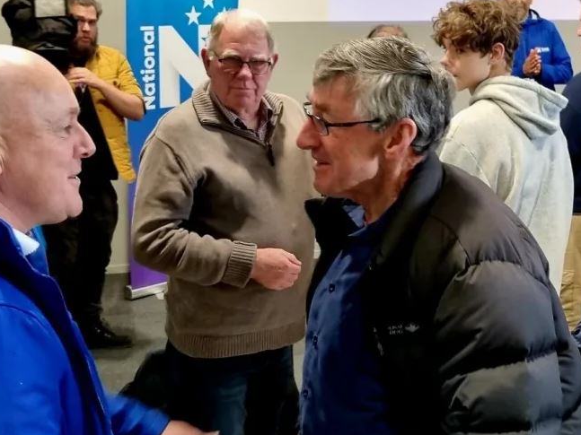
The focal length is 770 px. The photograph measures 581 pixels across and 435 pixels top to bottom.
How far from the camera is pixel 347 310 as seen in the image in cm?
114

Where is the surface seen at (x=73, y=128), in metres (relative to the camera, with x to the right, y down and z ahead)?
(-0.30, -0.12, 1.09)

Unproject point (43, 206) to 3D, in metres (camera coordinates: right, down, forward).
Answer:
(-0.33, -0.01, 1.04)

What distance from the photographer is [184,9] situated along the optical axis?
14.3ft

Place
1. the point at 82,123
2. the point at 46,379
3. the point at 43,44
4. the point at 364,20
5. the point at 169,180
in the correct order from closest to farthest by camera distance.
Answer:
the point at 46,379, the point at 169,180, the point at 43,44, the point at 82,123, the point at 364,20

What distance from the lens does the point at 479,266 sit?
1016 millimetres

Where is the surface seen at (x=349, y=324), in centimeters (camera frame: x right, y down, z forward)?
(9, 16, 113)

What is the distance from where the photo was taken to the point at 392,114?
3.83 feet

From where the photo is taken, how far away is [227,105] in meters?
1.94

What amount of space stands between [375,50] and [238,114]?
82cm

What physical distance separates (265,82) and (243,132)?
0.51 feet

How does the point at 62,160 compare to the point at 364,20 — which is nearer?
the point at 62,160

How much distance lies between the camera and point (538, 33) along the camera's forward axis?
13.6ft

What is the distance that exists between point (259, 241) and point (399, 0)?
343 centimetres

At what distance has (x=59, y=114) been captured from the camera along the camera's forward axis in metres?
1.05

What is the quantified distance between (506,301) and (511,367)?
9cm

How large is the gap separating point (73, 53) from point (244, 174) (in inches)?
89.1

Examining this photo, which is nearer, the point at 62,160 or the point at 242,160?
the point at 62,160

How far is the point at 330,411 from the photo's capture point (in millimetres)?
1149

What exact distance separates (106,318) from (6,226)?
141 inches

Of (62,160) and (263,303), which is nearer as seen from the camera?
(62,160)

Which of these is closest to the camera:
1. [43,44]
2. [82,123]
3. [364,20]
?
[43,44]

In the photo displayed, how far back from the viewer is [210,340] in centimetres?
195
